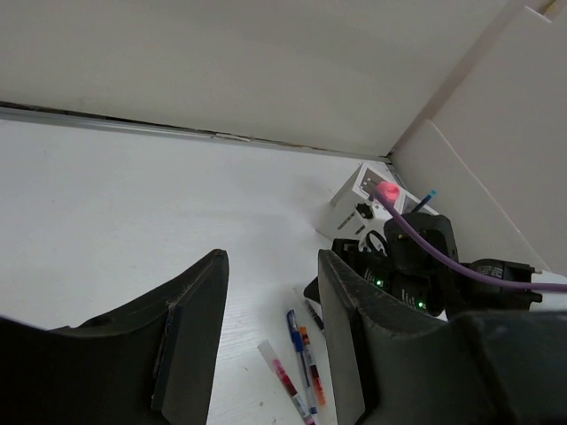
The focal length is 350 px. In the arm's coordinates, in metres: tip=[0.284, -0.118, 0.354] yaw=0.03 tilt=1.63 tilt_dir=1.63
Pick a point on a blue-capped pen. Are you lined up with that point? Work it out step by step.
Blue-capped pen: at (292, 323)
Going straight down, the gripper lands at: (147, 423)
Offset right in the image ≈ 0.176 m
Offset up in the image ≈ 0.150 m
Image right, in the arm's axes = (cos(yaw), sin(yaw)) = (cos(0.03), sin(0.03)) = (1.000, 0.030)
Image up, in the arm's axes = (-sin(yaw), cos(yaw)) = (-0.030, 1.000)
Move = offset right × image right + offset up × image up = 0.176 × (1.000, 0.030) + 0.150 × (-0.030, 1.000) = (0.171, 0.155) m
Goal = tip + move = (0.284, -0.118) + (0.171, 0.155) = (0.455, 0.037) m
Length of the move = √(0.171² + 0.155²) = 0.231 m
Lined up (within 0.02 m)? 0.231 ≥ 0.02, so no
